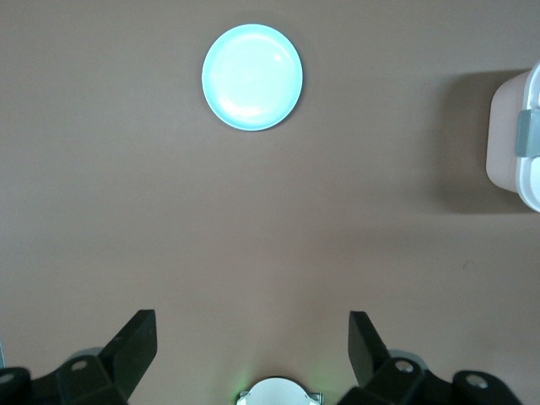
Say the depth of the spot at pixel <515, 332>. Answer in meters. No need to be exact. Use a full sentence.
In camera coordinates, the spot at pixel <515, 332> has a depth of 0.66 m.
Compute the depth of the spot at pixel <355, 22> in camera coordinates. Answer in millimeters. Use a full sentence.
The camera sees the spot at pixel <355, 22> at a depth of 578 mm.
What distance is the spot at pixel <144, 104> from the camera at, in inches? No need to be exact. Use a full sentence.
The spot at pixel <144, 104> sits 25 in from the camera.
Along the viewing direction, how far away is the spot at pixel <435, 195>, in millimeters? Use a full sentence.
The camera sees the spot at pixel <435, 195> at a depth of 623 mm.
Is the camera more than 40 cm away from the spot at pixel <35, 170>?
yes
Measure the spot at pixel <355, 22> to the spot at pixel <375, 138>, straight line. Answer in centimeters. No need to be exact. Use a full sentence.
The spot at pixel <355, 22> and the spot at pixel <375, 138> are 21 cm apart.
